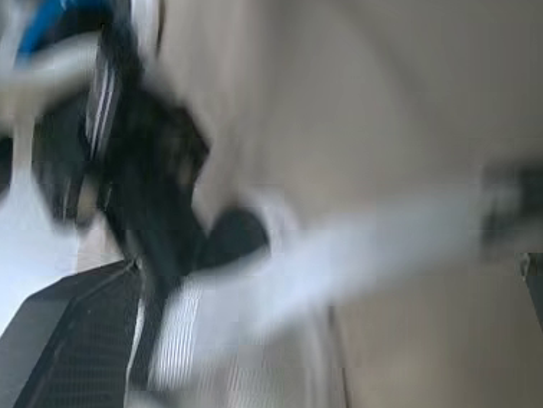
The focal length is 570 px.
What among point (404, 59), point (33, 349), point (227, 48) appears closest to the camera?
point (33, 349)

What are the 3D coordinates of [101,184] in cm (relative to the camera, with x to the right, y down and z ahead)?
(-6.1, -0.7, 20.7)

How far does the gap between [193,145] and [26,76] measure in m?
0.063

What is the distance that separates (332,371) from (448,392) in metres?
0.046

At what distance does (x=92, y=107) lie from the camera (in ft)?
0.642

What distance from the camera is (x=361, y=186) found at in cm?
16.3

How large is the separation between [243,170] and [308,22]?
0.070m

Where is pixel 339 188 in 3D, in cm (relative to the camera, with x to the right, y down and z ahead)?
(2.1, -0.4, 17.4)

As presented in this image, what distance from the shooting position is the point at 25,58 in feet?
0.728

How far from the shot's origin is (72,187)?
201 mm

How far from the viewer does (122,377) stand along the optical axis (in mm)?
89

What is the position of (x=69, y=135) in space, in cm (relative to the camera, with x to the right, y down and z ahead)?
(-7.1, -2.4, 20.4)

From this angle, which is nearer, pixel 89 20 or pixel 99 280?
pixel 99 280

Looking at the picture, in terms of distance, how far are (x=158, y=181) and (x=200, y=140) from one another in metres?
0.028

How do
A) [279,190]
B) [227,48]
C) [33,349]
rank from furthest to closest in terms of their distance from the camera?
[227,48], [279,190], [33,349]

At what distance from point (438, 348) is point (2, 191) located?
0.544 feet

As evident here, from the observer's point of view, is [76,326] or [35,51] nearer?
[76,326]

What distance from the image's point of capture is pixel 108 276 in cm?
8.6

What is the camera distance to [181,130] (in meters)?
0.224

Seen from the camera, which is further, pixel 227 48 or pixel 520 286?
pixel 227 48

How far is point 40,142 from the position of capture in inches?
8.18

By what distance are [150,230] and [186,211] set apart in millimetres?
18

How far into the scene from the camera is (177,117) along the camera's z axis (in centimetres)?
22.4
